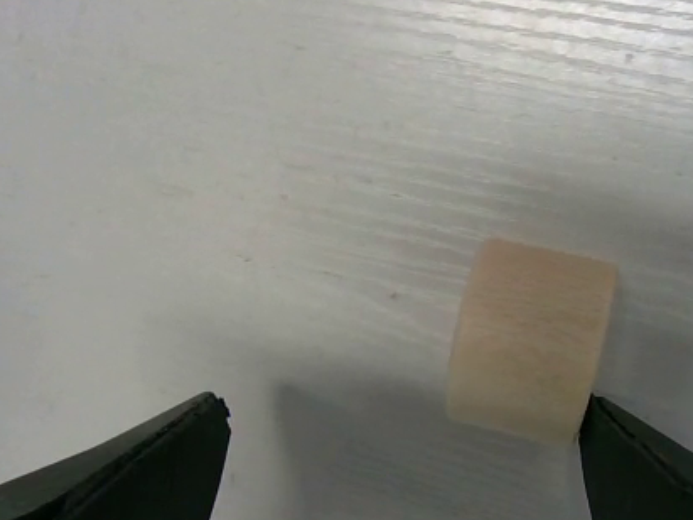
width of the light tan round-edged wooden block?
approximately 2.9 centimetres
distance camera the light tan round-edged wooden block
approximately 13.1 centimetres
